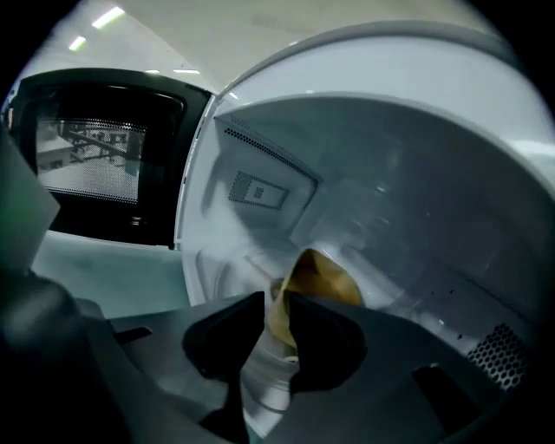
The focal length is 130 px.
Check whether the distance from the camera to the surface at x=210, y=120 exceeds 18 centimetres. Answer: no
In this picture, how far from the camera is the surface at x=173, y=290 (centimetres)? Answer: 16.1 centimetres
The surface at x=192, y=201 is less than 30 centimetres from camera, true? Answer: yes
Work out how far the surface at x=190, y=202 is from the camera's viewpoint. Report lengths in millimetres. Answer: 154 millimetres
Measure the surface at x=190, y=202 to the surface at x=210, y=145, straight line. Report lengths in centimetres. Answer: 7.7 centimetres
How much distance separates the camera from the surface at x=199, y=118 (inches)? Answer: 4.3 inches
